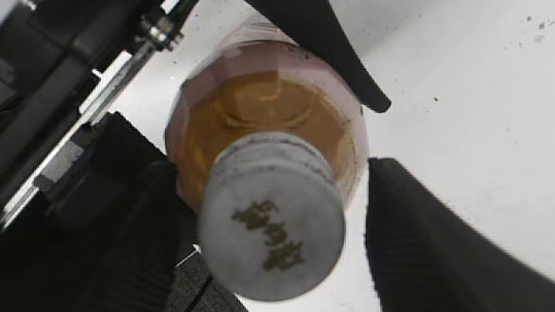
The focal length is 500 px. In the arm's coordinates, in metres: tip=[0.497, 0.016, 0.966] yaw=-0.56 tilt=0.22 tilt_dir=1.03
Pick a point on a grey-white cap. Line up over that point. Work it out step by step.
Grey-white cap: pixel (272, 230)
Where the gripper would land: (274, 199)
Offset right in the picture ≈ -0.001 m
Offset up in the picture ≈ 0.003 m
Picture right, in the arm's axes = (cos(yaw), sin(yaw)) = (cos(-0.56), sin(-0.56)) = (0.847, -0.531)
Picture up, in the arm's axes = (-sin(yaw), cos(yaw)) = (0.531, 0.847)
Move = offset right × picture right + offset up × picture up = -0.001 × (0.847, -0.531) + 0.003 × (0.531, 0.847) = (0.001, 0.003) m
Target = tip + move = (0.497, 0.016) + (0.001, 0.003) = (0.498, 0.019) m
Distance to move = √(0.001² + 0.003²) = 0.003 m
Lined up before the move (within 0.02 m)? 0.003 < 0.02, so yes
